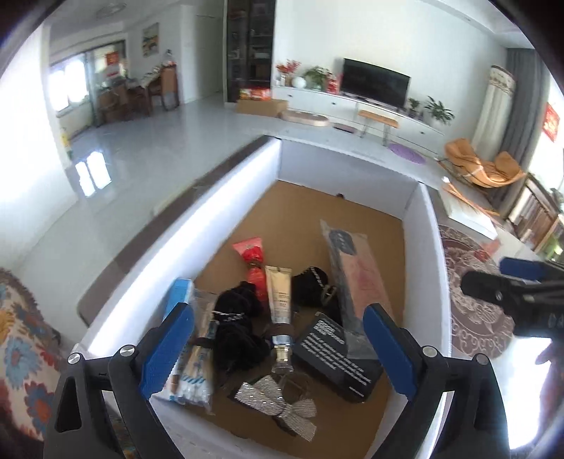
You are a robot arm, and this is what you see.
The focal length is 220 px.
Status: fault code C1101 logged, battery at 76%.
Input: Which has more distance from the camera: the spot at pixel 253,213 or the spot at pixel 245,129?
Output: spot at pixel 245,129
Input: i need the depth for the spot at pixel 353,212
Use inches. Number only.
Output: 16.3
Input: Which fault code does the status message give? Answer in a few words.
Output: Fault code C1101.
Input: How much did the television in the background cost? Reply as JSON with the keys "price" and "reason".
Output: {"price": null, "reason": "The photo can't show what the television cost."}
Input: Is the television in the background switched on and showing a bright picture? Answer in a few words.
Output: No, its screen is dark.
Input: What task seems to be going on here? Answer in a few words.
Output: Picking or sorting items in a white box.
